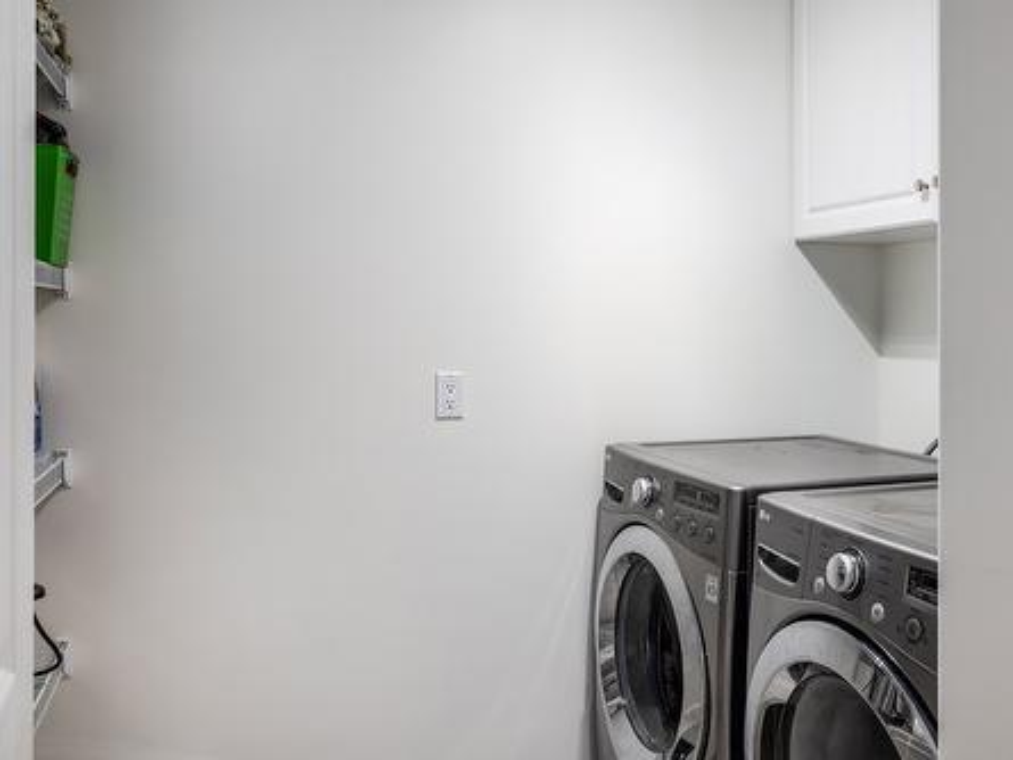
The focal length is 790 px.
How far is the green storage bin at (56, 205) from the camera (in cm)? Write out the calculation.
Edges: (57, 144), (55, 266)
Physical size ~ 22.2 cm
Size in the image = sqrt((57 - 55)**2 + (266 - 144)**2) = 122 px
Distance = focal length * physical size / size in the image = 790 * 22.2 / 122 = 143.8 cm
